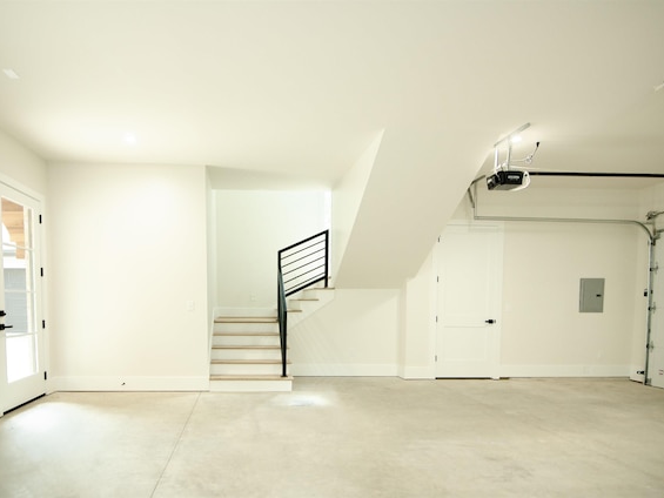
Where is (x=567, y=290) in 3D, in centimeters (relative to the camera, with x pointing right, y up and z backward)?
(377, -67, -559)

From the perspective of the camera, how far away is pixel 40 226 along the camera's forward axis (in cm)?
403

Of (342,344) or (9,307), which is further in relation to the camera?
(342,344)

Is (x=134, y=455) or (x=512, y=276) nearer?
(x=134, y=455)

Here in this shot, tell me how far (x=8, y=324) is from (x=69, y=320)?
2.64 ft

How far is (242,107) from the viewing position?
2.82 meters

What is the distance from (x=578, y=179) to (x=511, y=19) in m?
4.07

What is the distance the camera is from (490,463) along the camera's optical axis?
2792mm

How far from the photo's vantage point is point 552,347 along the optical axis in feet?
18.2

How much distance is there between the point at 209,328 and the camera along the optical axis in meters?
4.73

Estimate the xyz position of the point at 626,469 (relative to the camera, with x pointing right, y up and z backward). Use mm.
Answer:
(2345, -1755, -2780)

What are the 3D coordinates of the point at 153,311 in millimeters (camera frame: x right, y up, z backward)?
(-2304, -811, -4353)

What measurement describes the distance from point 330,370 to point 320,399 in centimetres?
115

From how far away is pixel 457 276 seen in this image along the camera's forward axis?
5.41 meters

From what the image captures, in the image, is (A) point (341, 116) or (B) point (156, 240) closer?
(A) point (341, 116)

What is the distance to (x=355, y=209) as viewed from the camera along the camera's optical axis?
162 inches

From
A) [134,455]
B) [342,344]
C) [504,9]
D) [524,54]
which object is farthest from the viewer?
[342,344]

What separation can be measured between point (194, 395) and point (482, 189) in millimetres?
5045

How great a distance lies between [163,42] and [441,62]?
1726mm

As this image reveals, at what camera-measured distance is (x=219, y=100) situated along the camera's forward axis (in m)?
2.71

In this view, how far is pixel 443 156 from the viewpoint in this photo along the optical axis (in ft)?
11.5

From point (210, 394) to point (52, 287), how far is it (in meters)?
2.39

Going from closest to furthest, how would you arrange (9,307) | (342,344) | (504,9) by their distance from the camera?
(504,9) < (9,307) < (342,344)
